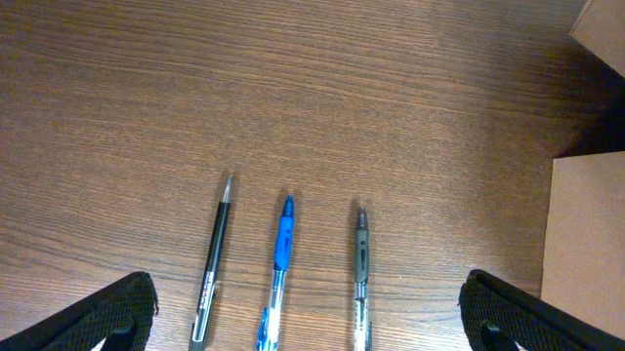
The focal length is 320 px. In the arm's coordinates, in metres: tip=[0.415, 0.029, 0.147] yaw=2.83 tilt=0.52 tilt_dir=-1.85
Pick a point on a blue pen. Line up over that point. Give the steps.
Blue pen: pixel (270, 322)
Spot straight below the gripper: (315, 230)
Offset right in the picture: about -0.034 m
Offset up in the picture: about -0.070 m
Picture right, in the arm's axes = (cos(yaw), sin(yaw)) = (cos(2.83), sin(2.83)) = (-0.952, 0.307)
Picture up, in the arm's axes = (-sin(yaw), cos(yaw)) = (-0.307, -0.952)
Move = offset right * picture right + offset up * picture up = -0.034 * (-0.952, 0.307) + (-0.070) * (-0.307, -0.952) = (0.054, 0.056) m
Goal = tip + move = (0.415, 0.029) + (0.054, 0.056) = (0.469, 0.085) m
Distance to move = sqrt(0.054^2 + 0.056^2) = 0.078 m
Lined up to begin with (within 0.02 m)? 0.078 >= 0.02, so no
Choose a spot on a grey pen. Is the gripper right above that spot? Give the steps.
Grey pen: pixel (361, 254)
Spot straight below the gripper: (315, 230)
Offset right in the picture: about 0.036 m
Offset up in the picture: about -0.017 m
Picture right, in the arm's axes = (cos(yaw), sin(yaw)) = (cos(2.83), sin(2.83)) = (-0.952, 0.307)
Picture up, in the arm's axes = (-sin(yaw), cos(yaw)) = (-0.307, -0.952)
Move = offset right * picture right + offset up * picture up = 0.036 * (-0.952, 0.307) + (-0.017) * (-0.307, -0.952) = (-0.029, 0.027) m
Goal = tip + move = (0.415, 0.029) + (-0.029, 0.027) = (0.386, 0.056) m
Distance to move = sqrt((-0.029)^2 + 0.027^2) = 0.040 m
Lined up (within 0.02 m)? 0.040 >= 0.02, so no
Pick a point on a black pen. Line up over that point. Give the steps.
Black pen: pixel (207, 292)
Spot straight below the gripper: (315, 230)
Offset right in the picture: about -0.082 m
Offset up in the picture: about -0.048 m
Picture right, in the arm's axes = (cos(yaw), sin(yaw)) = (cos(2.83), sin(2.83)) = (-0.952, 0.307)
Picture up, in the arm's axes = (-sin(yaw), cos(yaw)) = (-0.307, -0.952)
Move = offset right * picture right + offset up * picture up = -0.082 * (-0.952, 0.307) + (-0.048) * (-0.307, -0.952) = (0.093, 0.021) m
Goal = tip + move = (0.415, 0.029) + (0.093, 0.021) = (0.508, 0.050) m
Distance to move = sqrt(0.093^2 + 0.021^2) = 0.095 m
Lined up to begin with (within 0.02 m)? 0.095 >= 0.02, so no
